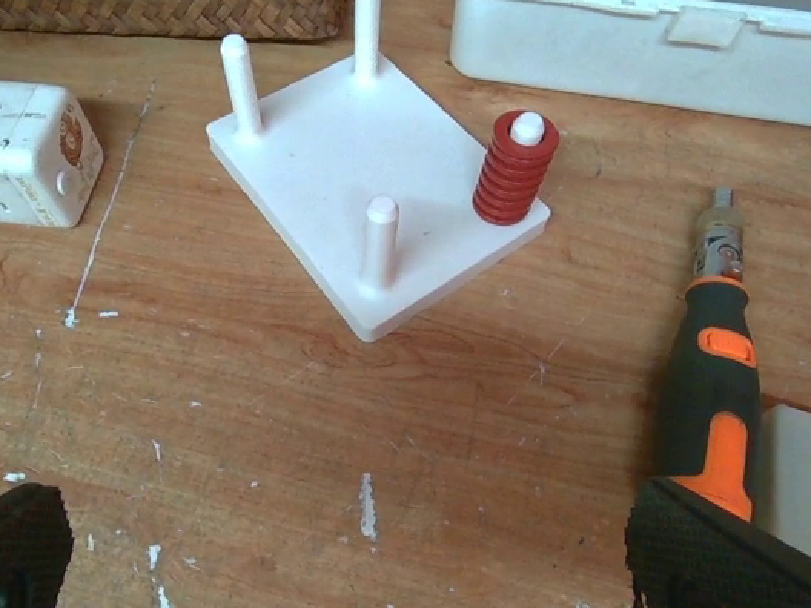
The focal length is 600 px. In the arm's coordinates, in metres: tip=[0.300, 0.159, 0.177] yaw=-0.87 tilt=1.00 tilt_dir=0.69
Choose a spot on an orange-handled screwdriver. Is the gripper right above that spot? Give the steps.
Orange-handled screwdriver: pixel (710, 392)
Going straight down, the gripper lands at: (348, 595)
Offset right in the image: about 0.147 m
Offset up in the image: about 0.072 m
Image right, in the arm's axes = (cos(yaw), sin(yaw)) = (cos(-0.87), sin(-0.87)) = (0.645, -0.764)
Image up, in the arm's axes = (-sin(yaw), cos(yaw)) = (0.764, 0.645)
Move = offset right * image right + offset up * image up = 0.147 * (0.645, -0.764) + 0.072 * (0.764, 0.645) = (0.150, -0.066) m
New position = tip + move = (0.300, 0.159) + (0.150, -0.066) = (0.450, 0.093) m
Distance to move = sqrt(0.150^2 + (-0.066)^2) = 0.164 m
Lined up (within 0.02 m)? 0.164 >= 0.02, so no
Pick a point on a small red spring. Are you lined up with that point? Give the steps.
Small red spring: pixel (516, 168)
Going straight down, the gripper lands at: (348, 595)
Offset right in the image: about 0.076 m
Offset up in the image: about 0.170 m
Image right, in the arm's axes = (cos(yaw), sin(yaw)) = (cos(-0.87), sin(-0.87)) = (0.645, -0.764)
Image up, in the arm's axes = (-sin(yaw), cos(yaw)) = (0.764, 0.645)
Move = offset right * image right + offset up * image up = 0.076 * (0.645, -0.764) + 0.170 * (0.764, 0.645) = (0.179, 0.052) m
New position = tip + move = (0.300, 0.159) + (0.179, 0.052) = (0.479, 0.211) m
Distance to move = sqrt(0.179^2 + 0.052^2) = 0.186 m
Lined up (within 0.02 m)? 0.186 >= 0.02, so no
